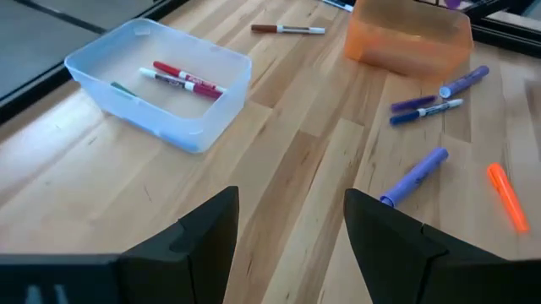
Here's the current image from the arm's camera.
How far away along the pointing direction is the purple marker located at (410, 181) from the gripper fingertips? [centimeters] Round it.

18

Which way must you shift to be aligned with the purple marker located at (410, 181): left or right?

right

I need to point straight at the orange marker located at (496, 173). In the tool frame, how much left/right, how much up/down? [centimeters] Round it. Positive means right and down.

[+26, +8]

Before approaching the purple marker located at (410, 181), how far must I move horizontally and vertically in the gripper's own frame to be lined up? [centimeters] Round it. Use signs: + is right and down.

[+14, +8]

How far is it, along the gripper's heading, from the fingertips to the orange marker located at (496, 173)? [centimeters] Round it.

21

